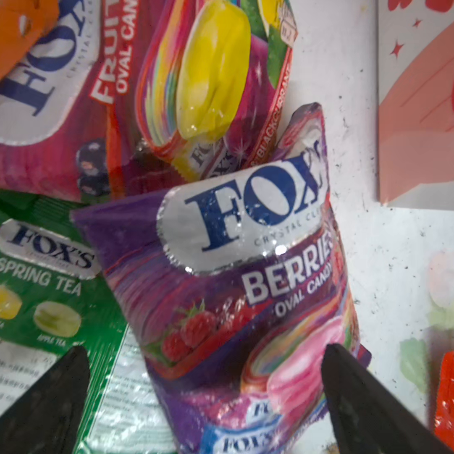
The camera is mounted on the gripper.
[request] From which side of the photo should a sideways-moving cover start so that the purple packet at (x=222, y=254) stays visible longer than the green packet at (x=31, y=303), left or right?
(A) left
(B) right
[reply] A
[request] Suppose the camera faces due south. Is the purple packet at (x=222, y=254) on the east or west side of the green packet at (x=31, y=303)?
(A) west
(B) east
[reply] A
